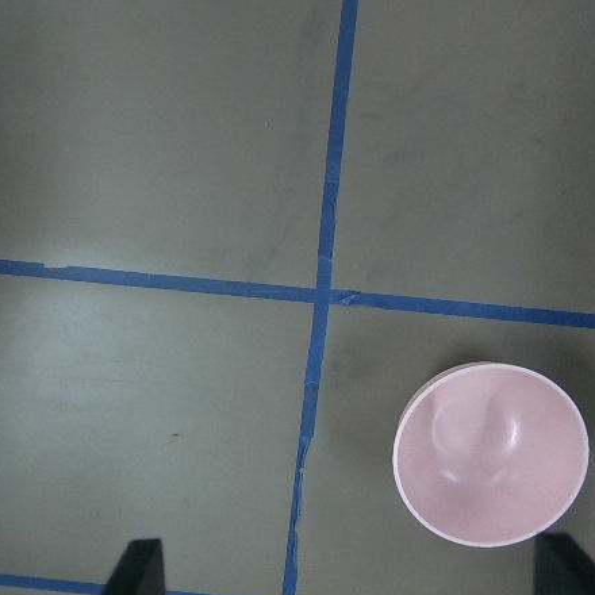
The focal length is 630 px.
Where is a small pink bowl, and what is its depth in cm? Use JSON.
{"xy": [490, 456], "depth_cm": 44.3}
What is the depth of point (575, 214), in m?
0.410
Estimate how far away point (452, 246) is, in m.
0.417
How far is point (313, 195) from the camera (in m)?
0.412
